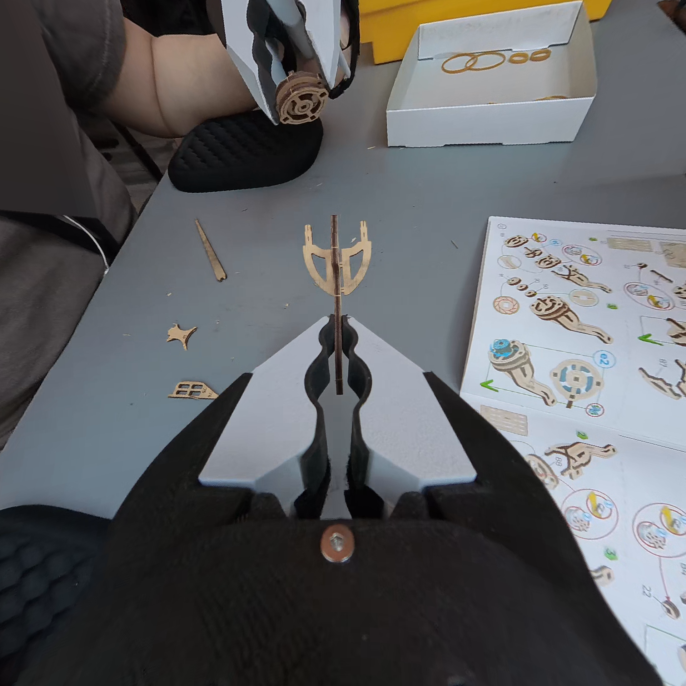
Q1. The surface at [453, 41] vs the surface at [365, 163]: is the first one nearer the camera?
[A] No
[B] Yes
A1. A

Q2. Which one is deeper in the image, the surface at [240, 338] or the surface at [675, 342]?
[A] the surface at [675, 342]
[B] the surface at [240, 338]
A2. B

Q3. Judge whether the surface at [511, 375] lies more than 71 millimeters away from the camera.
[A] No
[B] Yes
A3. B

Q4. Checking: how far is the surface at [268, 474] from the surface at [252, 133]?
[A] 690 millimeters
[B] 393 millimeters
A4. B

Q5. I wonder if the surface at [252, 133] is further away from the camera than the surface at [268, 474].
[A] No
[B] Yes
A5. B

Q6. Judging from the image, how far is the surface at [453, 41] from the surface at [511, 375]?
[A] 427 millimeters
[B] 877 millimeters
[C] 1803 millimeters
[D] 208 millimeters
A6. A

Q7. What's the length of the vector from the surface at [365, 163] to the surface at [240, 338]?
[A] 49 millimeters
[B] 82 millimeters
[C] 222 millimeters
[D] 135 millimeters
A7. C

